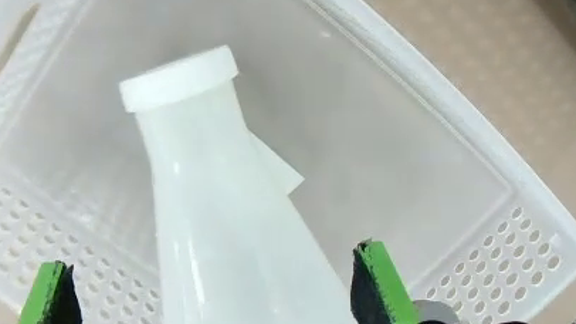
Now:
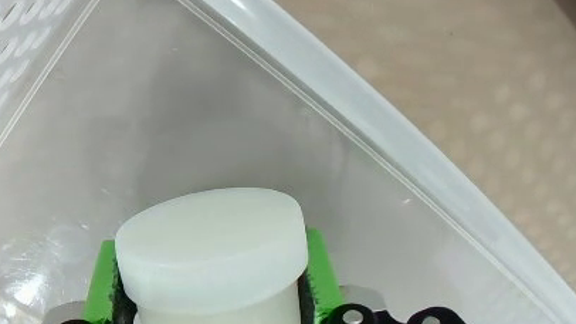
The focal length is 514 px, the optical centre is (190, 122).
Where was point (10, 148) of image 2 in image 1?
[90, 15]
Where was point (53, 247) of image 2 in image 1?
[114, 88]
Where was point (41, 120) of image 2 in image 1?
out of view
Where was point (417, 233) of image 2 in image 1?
[371, 85]
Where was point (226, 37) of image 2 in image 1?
out of view
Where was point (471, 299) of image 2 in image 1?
[424, 149]
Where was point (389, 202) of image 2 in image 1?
[347, 58]
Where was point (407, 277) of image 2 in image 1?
[368, 122]
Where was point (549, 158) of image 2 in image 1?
[474, 36]
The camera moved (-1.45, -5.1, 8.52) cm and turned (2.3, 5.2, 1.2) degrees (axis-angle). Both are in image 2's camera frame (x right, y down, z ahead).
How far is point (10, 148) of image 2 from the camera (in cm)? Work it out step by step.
Same point in image 1: (90, 15)
Lens distortion: too large to triangulate
Depth ≈ 16.3 cm
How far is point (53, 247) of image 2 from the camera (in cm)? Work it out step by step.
Same point in image 1: (114, 88)
Lens distortion: too large to triangulate
Depth ≈ 17.7 cm
